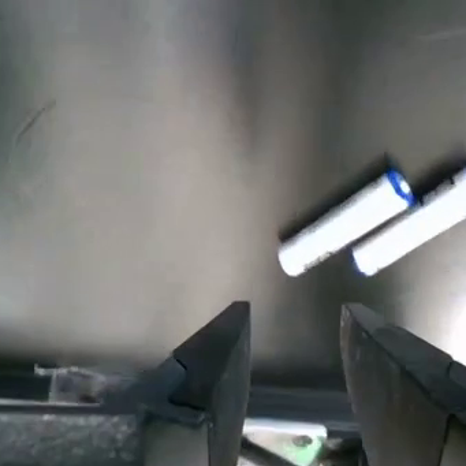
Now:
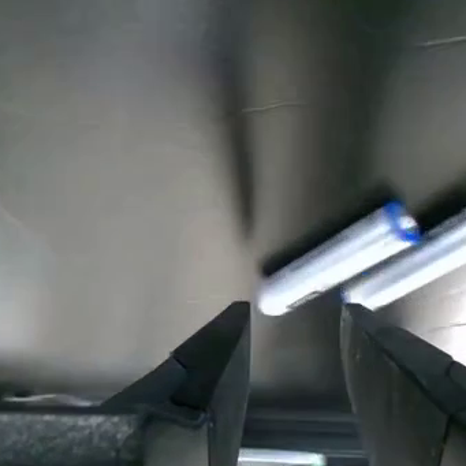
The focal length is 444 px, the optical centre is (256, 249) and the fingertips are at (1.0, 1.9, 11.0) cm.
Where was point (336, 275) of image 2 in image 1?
[346, 236]
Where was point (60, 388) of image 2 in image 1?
[85, 358]
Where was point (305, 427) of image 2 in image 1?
[310, 401]
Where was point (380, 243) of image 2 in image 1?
[382, 205]
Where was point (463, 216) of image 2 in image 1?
[450, 182]
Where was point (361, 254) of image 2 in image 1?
[366, 216]
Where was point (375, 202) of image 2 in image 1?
[378, 170]
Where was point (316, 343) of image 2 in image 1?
[323, 311]
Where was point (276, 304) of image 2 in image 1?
[294, 264]
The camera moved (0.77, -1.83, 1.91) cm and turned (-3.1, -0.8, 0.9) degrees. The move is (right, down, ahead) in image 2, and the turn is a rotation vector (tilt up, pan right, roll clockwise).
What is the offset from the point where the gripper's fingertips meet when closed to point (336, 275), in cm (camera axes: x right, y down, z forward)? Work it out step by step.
In image 1: (346, 236)
Lens distortion: small
Without the rotation = (346, 236) rotated by (3.1, 0.8, -0.9) degrees = (352, 210)
Parallax in y = 210 - 275 = -65 px
Pixels from centre = 210 - 249 = -39 px
Depth = (focal length * move down - pixels from centre * move ahead) / parallax = (444 * (-1.83) - (-39) * 1.91) / (-65) = (-812.52 - (-74.49)) / (-65) = -738.03 / (-65) = 11.4 cm
Right of the camera = (x - centre x) * depth / focal length = (336 - 256) * 11.4 / 444 = 2.1 cm
Down from the camera = (y - centre y) * depth / focal length = (275 - 249) * 11.4 / 444 = 0.7 cm
From the fingertips = (right, down, depth) - fingertips = (2.1, 0.7, 11.4) - (1.0, 1.9, 11.0) = (1.1, -1.2, 0.4) cm
Between the fingers? maybe
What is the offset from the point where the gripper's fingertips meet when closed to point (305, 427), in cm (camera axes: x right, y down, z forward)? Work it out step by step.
In image 1: (310, 401)
Lens distortion: small
Without the rotation = (310, 401) rotated by (3.1, 0.8, -0.9) degrees = (318, 374)
Parallax in y = 374 - 427 = -53 px
Pixels from centre = 374 - 249 = 125 px
Depth = (focal length * move down - pixels from centre * move ahead) / parallax = (444 * (-1.83) - 125 * 1.91) / (-53) = (-812.52 - 238.75) / (-53) = -1051.27 / (-53) = 19.8 cm
Right of the camera = (x - centre x) * depth / focal length = (305 - 256) * 19.8 / 444 = 2.2 cm
Down from the camera = (y - centre y) * depth / focal length = (427 - 249) * 19.8 / 444 = 7.9 cm
From the fingertips = (right, down, depth) - fingertips = (2.2, 7.9, 19.8) - (1.0, 1.9, 11.0) = (1.2, 6.0, 8.8) cm
Between the fingers? no
